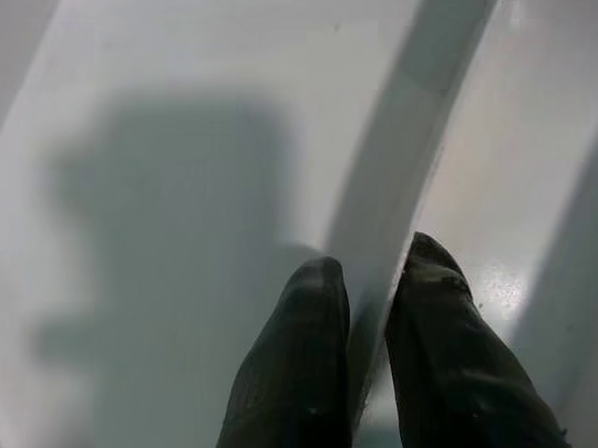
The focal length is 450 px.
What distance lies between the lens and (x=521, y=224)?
108mm

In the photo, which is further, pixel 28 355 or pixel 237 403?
pixel 28 355

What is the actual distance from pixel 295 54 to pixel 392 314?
0.094m

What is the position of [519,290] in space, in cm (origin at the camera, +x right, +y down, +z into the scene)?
(5.1, 1.6, 10.5)

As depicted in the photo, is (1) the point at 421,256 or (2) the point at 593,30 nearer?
(1) the point at 421,256

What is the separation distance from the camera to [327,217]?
12.7 cm

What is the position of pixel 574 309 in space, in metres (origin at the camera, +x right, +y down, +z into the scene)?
(0.064, 0.020, 0.104)

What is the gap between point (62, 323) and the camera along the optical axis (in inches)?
6.22

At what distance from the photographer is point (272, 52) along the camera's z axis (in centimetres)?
14.1

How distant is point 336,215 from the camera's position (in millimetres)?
126

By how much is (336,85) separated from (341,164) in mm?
24

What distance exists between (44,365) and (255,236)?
0.300ft

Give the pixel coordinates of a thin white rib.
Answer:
[435,152]

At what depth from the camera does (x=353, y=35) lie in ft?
0.436

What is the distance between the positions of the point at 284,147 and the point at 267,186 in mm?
12

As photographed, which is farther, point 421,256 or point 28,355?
point 28,355

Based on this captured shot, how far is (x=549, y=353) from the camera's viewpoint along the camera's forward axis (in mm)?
101

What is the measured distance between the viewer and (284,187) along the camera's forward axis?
132 mm
